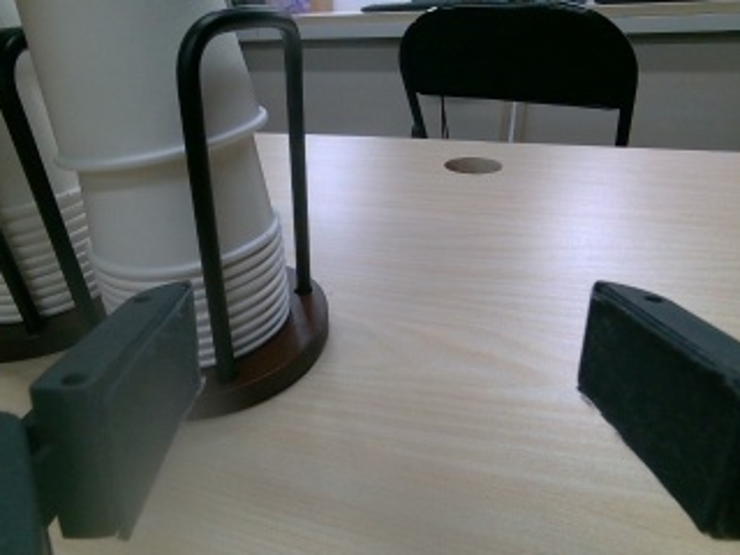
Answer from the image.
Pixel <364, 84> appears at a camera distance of 1551 mm.
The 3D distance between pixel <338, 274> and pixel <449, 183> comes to 164 mm.
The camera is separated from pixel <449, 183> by 401 mm.
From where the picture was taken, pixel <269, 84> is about 1652 mm away.
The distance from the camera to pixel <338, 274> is 277 mm.
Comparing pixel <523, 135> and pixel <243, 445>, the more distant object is pixel <523, 135>.
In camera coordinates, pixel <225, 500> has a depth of 153 mm.
